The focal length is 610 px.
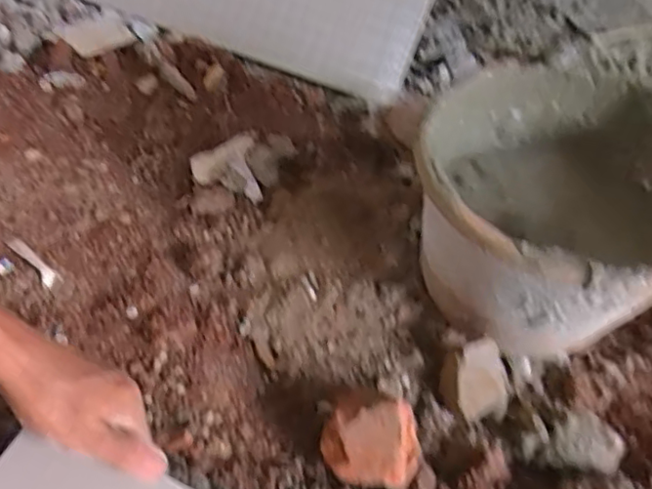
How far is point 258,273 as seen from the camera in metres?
0.647

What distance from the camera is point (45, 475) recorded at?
0.369 m

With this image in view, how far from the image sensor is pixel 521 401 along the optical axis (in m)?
0.612

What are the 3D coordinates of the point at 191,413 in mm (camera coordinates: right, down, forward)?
(-118, 148, 531)

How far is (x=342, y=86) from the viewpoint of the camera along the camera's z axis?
2.999 ft

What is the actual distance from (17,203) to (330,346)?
38.4cm

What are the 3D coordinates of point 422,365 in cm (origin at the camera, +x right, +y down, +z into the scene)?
(9.1, 11.6, 60.1)

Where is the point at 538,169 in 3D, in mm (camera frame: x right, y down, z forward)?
(222, -79, 668)

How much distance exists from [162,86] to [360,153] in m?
0.298

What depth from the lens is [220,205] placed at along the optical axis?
68.9cm

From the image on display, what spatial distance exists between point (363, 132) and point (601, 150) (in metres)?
0.309

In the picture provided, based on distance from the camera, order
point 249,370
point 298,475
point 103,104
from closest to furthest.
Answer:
point 298,475 → point 249,370 → point 103,104

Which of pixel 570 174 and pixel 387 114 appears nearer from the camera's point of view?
pixel 570 174

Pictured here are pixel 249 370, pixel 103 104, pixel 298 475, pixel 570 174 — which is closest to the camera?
pixel 298 475

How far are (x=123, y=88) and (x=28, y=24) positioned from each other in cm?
20.3

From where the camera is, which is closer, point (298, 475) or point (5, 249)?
point (298, 475)

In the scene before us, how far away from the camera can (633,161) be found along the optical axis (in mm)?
634

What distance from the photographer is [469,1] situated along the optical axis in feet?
3.438

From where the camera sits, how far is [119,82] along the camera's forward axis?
84.8cm

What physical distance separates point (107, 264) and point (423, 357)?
0.338m

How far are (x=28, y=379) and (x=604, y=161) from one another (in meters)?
0.567

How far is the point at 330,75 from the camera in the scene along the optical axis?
0.914m

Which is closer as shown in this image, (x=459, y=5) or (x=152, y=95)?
(x=152, y=95)
